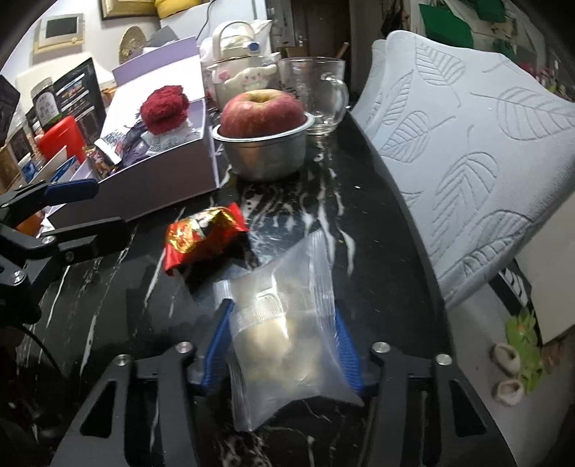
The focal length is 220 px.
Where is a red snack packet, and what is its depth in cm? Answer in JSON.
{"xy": [198, 237], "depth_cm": 13.3}
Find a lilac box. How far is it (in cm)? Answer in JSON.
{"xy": [182, 172], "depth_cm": 18.5}
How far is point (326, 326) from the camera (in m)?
0.102
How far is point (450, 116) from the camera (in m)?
0.203
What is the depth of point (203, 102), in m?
0.274
